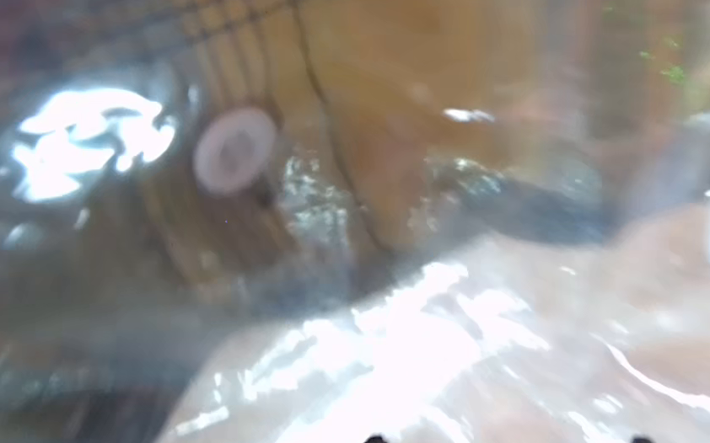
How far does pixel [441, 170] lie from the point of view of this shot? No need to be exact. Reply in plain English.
Along the camera's viewing axis, pixel [441, 170] is 165 millimeters out.
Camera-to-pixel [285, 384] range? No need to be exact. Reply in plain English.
Pixel [285, 384] has a depth from the camera of 175 millimeters.
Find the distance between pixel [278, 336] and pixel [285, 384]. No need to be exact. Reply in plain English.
Pixel [278, 336] and pixel [285, 384] sit about 13 millimeters from each other.
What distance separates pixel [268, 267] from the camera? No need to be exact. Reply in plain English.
The photo places pixel [268, 267] at a depth of 168 millimeters.
